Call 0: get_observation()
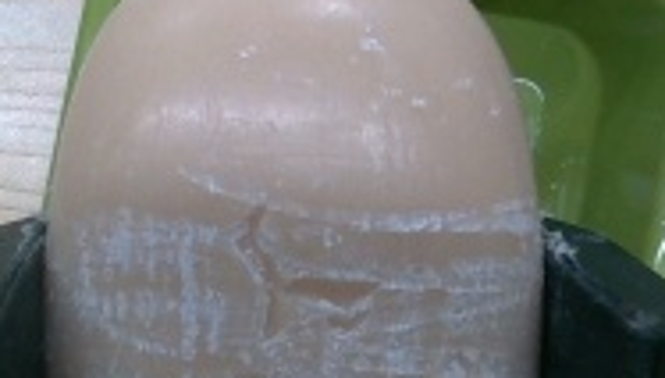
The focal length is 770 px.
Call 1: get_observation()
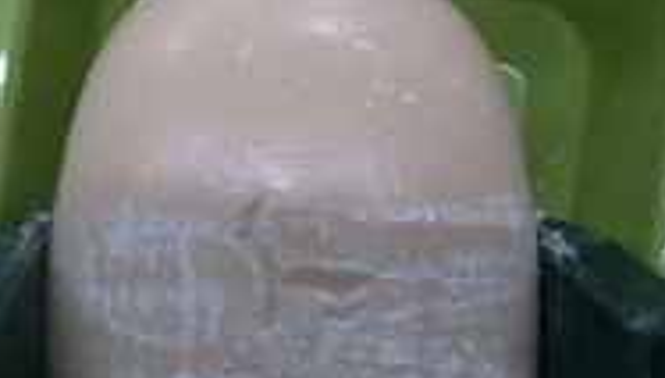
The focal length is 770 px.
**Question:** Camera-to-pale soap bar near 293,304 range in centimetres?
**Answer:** 7.4

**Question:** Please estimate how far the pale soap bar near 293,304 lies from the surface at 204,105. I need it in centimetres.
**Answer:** 2.1

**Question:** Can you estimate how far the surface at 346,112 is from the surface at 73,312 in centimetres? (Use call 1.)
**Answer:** 3.5

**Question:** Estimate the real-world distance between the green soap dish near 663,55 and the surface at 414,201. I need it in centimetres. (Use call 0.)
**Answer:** 6.2

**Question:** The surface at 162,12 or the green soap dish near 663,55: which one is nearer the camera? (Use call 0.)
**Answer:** surface at 162,12

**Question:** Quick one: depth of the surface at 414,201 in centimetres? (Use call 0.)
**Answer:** 7.1

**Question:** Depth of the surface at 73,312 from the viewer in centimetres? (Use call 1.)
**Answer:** 7.7

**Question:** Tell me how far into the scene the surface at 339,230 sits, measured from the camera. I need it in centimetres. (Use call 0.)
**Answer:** 7.0

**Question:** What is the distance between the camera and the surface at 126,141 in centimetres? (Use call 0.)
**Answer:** 7.1

